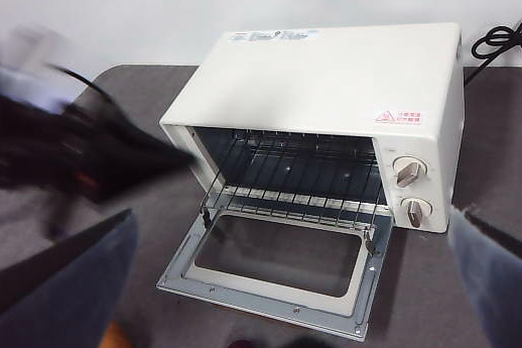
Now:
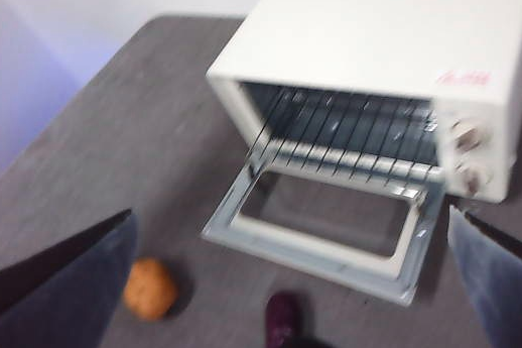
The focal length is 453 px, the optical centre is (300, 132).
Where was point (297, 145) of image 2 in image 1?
[251, 189]
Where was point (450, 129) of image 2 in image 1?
[392, 165]
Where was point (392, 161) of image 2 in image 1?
[342, 199]
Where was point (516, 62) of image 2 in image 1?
[444, 100]
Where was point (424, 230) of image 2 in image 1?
[374, 266]
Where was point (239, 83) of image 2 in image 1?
[193, 128]
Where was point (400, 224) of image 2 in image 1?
[352, 262]
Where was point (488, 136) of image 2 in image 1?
[425, 170]
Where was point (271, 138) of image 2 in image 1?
[226, 183]
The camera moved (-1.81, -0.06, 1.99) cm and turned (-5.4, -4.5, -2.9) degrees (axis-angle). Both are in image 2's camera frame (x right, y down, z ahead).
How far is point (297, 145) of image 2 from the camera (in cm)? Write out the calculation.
Match in image 1: (251, 189)
Lens distortion: small
Without the rotation = (251, 189) rotated by (5.4, 4.5, 2.9) degrees = (285, 144)
Shift in x = 285 - 297 = -12 px
Pixels from centre = 285 - 300 = -15 px
Depth = (focal length × move right - pixels from centre × move ahead) / shift = (453 × (-1.81) - (-15) × 1.99) / (-12) = (-819.93 - (-29.85)) / (-12) = -790.08 / (-12) = 65.8 cm
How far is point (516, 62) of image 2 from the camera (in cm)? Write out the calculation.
Match in image 1: (444, 100)
Lens distortion: small
Without the rotation = (444, 100) rotated by (5.4, 4.5, 2.9) degrees = (489, 64)
Shift in x = 489 - 516 = -27 px
Pixels from centre = 489 - 300 = 189 px
Depth = (focal length × move right - pixels from centre × move ahead) / shift = (453 × (-1.81) - 189 × 1.99) / (-27) = (-819.93 - 376.11) / (-27) = -1196.04 / (-27) = 44.3 cm
